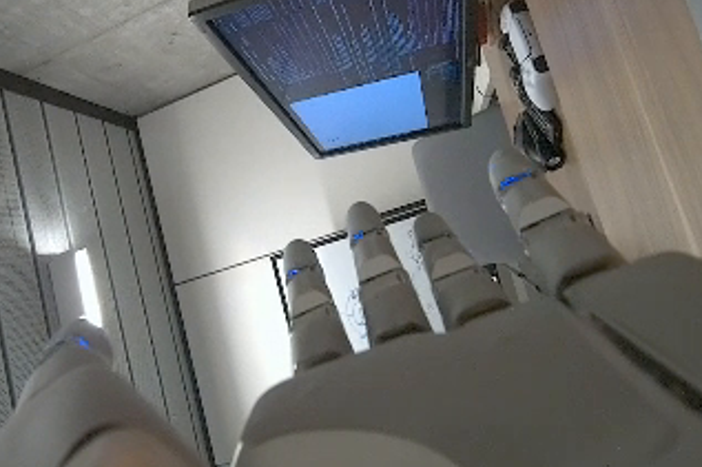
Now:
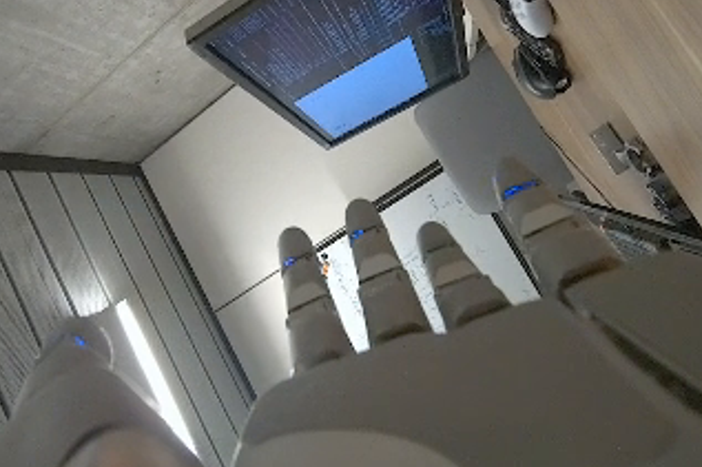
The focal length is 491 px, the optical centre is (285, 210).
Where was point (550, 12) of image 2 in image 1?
[553, 88]
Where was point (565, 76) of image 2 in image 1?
[559, 155]
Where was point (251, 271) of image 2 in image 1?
[223, 254]
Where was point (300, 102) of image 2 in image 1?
[295, 106]
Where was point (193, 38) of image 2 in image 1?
[196, 11]
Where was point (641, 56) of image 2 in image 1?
[622, 161]
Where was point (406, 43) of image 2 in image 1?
[413, 77]
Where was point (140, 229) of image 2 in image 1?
[121, 183]
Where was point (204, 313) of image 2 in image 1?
[164, 282]
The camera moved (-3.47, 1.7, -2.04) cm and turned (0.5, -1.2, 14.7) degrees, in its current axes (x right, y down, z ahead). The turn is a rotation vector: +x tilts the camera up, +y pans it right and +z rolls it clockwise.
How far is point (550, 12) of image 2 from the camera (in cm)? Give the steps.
Same point in image 1: (553, 88)
Lens distortion: small, but non-square pixels can throw off triangulation
Depth by eye ≈ 72.1 cm
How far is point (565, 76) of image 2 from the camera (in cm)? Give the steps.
Same point in image 1: (559, 155)
Lens distortion: small, but non-square pixels can throw off triangulation
Depth by eye ≈ 80.7 cm
